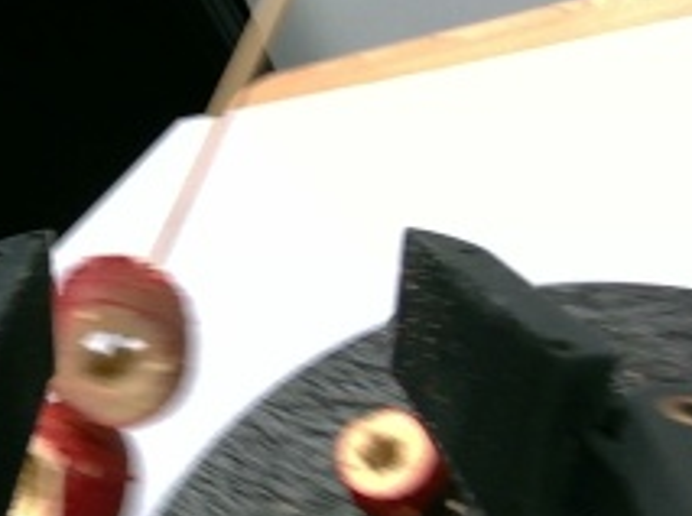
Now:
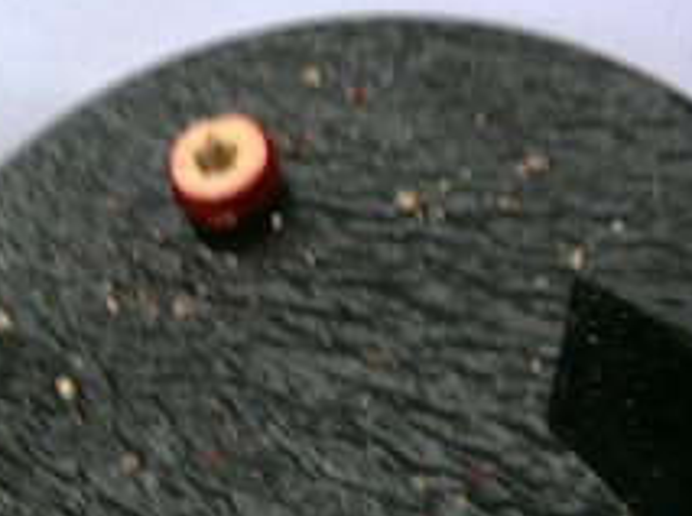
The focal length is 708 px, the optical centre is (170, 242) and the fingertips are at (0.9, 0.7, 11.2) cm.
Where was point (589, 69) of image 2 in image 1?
out of view
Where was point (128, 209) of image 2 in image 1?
[305, 513]
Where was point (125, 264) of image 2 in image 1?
out of view
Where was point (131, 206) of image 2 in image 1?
[307, 509]
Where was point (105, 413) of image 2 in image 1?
out of view
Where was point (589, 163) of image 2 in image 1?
out of view
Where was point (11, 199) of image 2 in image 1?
out of view
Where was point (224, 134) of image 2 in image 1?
[385, 430]
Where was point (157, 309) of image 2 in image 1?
out of view
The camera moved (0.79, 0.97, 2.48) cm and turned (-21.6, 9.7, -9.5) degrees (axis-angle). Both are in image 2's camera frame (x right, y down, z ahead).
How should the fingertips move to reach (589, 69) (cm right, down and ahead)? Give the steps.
In image 1: out of view, so can't triangulate
Depth ≈ 16.7 cm
Right of the camera = (x - centre x) · depth / focal length = (589 - 170) · 16.7 / 708 = 9.9 cm
Down from the camera = (y - centre y) · depth / focal length = (69 - 242) · 16.7 / 708 = -4.1 cm
From the fingertips = (right, down, depth) - fingertips = (9.9, -4.1, 16.7) - (0.9, 0.7, 11.2) = (9.0, -4.8, 5.5) cm
Between the fingers? no
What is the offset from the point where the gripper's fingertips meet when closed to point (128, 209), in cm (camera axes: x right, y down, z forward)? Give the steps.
In image 1: (305, 513)
Lens distortion: small, but the point shifts too little to triangulate reliably
Depth ≈ 20.4 cm
Right of the camera = (x - centre x) · depth / focal length = (128 - 170) · 20.4 / 708 = -1.2 cm
Down from the camera = (y - centre y) · depth / focal length = (209 - 242) · 20.4 / 708 = -1.0 cm
From the fingertips = (right, down, depth) - fingertips = (-1.2, -1.0, 20.4) - (0.9, 0.7, 11.2) = (-2.1, -1.7, 9.2) cm
Between the fingers? no
